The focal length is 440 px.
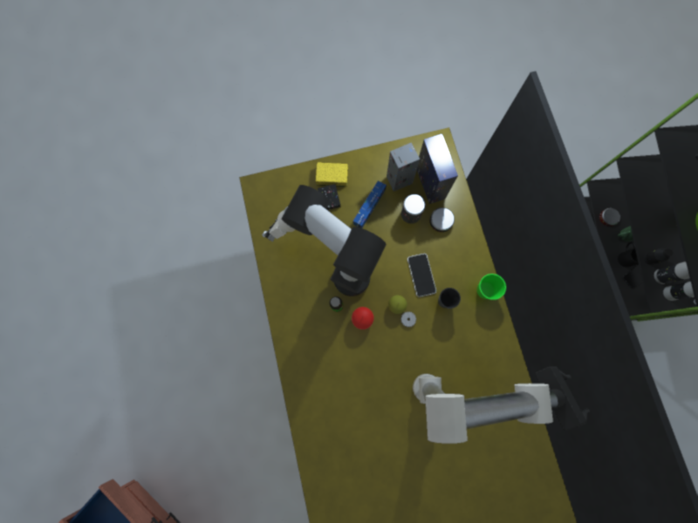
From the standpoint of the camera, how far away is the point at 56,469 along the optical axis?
7.279ft

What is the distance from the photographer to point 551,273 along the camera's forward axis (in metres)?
1.637

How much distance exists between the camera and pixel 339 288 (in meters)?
1.516

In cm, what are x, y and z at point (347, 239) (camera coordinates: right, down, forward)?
(-0.3, -5.7, 110.9)

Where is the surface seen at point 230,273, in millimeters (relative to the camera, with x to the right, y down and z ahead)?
(-652, 65, 2409)

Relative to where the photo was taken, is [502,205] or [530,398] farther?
[502,205]

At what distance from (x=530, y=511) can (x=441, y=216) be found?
100.2 cm

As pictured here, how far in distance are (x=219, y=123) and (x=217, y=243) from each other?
2.432ft

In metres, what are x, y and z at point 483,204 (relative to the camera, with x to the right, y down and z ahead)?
(0.667, -0.283, 2.161)

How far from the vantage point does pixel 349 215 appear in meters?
1.606

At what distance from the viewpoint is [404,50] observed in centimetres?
267.3

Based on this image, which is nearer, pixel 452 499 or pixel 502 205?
pixel 452 499

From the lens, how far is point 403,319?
1510mm

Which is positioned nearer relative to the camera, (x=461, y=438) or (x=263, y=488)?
(x=461, y=438)

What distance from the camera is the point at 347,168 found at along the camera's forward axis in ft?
5.305

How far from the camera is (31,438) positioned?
88.73 inches

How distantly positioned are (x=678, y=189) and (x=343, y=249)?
137.1 cm

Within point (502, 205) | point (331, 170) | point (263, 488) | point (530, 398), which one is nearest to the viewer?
point (530, 398)

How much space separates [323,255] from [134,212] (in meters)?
1.483

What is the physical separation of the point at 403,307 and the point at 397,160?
0.488m

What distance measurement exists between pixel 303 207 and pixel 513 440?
101.8cm

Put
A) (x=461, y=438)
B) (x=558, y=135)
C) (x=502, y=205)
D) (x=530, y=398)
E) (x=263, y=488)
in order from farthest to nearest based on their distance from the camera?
(x=263, y=488) > (x=502, y=205) > (x=558, y=135) > (x=530, y=398) > (x=461, y=438)

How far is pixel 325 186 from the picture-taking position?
5.257ft
